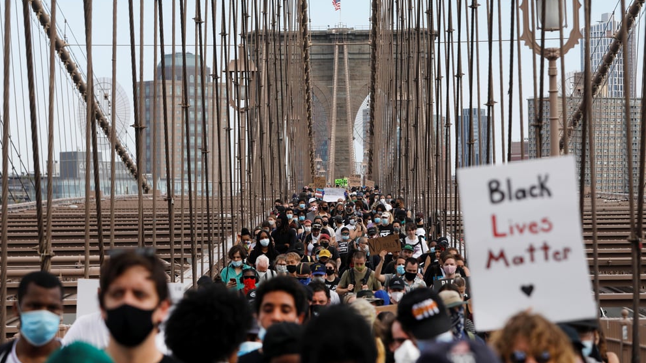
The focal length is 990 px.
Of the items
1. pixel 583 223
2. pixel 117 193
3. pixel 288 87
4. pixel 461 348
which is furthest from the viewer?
pixel 117 193

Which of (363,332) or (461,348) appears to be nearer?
(461,348)

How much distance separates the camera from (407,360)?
11.6 feet

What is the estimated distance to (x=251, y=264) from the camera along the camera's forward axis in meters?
9.93

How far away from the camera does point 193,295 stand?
3.37 meters

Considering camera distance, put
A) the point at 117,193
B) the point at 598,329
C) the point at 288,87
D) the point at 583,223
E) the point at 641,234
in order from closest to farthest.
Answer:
the point at 598,329, the point at 641,234, the point at 583,223, the point at 288,87, the point at 117,193

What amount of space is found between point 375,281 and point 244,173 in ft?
47.1

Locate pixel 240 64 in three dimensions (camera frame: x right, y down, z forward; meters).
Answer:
(-1.92, -2.72, 23.03)

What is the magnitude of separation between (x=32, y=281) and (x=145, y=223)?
51.7 ft

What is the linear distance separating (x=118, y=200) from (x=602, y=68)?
16.6 metres

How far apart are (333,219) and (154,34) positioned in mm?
6908

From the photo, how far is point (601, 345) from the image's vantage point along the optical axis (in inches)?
184

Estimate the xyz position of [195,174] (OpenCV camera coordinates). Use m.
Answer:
(-1.74, -0.10, 13.52)

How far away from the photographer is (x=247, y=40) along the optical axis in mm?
23104

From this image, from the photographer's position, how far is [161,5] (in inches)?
419

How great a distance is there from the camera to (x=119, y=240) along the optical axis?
1598cm

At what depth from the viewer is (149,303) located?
2.88 m

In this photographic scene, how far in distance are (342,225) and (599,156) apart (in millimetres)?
24408

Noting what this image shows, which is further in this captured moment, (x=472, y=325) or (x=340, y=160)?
(x=340, y=160)

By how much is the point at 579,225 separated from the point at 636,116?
2857cm

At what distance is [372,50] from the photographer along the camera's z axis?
2098 inches

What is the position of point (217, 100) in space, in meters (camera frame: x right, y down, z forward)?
(-1.67, -1.29, 15.62)

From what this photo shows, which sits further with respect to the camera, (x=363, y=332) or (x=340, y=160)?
(x=340, y=160)
